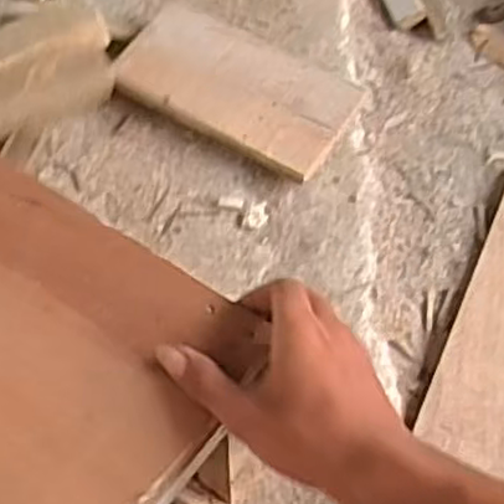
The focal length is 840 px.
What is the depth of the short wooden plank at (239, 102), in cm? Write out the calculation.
Opposite edges: (134, 37), (339, 139)
Actual size ≈ 22.3 cm
Size in pixels = √((339 − 134)² + (139 − 37)²) = 229 px
Depth = focal length × actual size / size in pixels = 840 × 22.3 / 229 = 81.8 cm
